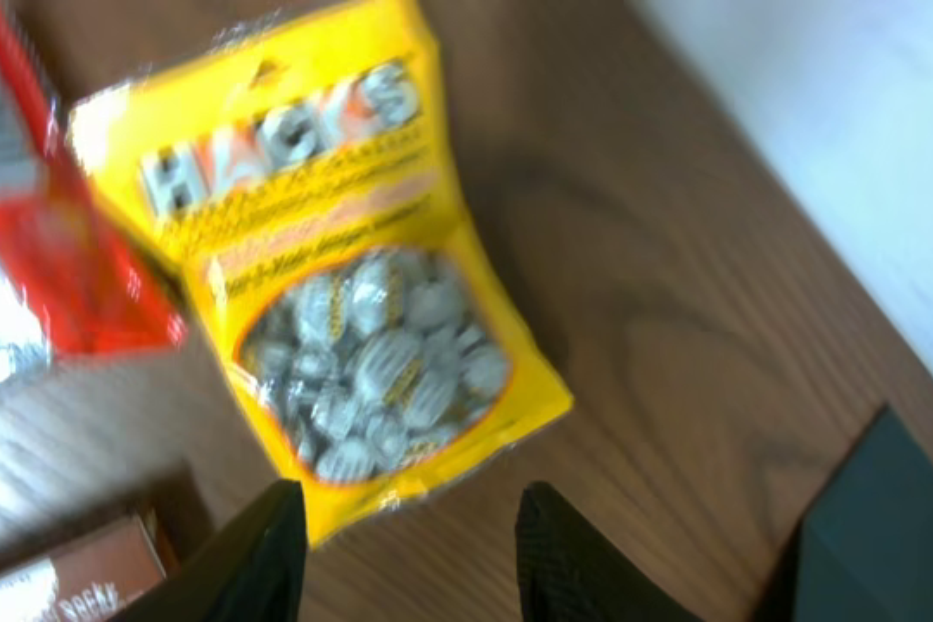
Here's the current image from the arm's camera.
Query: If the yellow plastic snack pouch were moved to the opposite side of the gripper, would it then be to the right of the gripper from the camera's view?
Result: yes
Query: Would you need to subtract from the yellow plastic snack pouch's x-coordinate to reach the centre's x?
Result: no
